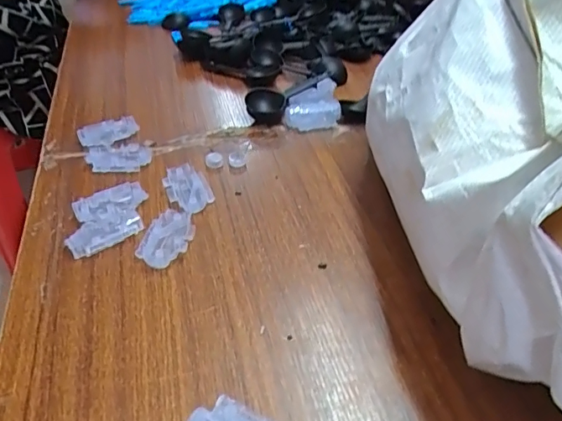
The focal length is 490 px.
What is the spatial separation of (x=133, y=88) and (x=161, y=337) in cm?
53.4

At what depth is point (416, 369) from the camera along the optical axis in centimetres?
36.9

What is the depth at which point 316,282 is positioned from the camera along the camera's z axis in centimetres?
43.5

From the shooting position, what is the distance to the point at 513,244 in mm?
260

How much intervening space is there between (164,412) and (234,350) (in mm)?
68

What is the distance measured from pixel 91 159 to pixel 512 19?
0.432 m

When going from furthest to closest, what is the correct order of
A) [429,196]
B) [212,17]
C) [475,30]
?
[212,17], [475,30], [429,196]

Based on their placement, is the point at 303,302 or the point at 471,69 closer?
the point at 471,69

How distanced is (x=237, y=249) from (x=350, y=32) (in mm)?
502

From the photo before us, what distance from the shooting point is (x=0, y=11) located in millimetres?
933

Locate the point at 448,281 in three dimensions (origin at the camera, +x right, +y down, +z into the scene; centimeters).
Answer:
(11.4, 4.8, 33.3)

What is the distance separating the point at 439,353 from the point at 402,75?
9.51 inches

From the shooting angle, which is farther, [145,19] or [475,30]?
[145,19]

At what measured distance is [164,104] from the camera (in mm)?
827

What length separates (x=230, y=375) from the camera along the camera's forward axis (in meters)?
0.364

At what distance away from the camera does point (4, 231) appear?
1.180 meters

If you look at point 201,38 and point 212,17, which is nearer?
point 201,38

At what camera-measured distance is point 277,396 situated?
35.3 cm

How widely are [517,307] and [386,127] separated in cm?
22.0

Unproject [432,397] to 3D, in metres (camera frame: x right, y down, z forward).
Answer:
(0.109, 0.135, 0.352)

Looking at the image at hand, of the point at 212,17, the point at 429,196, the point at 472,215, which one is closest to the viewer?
the point at 472,215

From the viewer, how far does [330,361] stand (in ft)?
1.215

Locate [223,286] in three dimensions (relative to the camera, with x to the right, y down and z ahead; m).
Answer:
(-0.050, 0.066, 0.425)
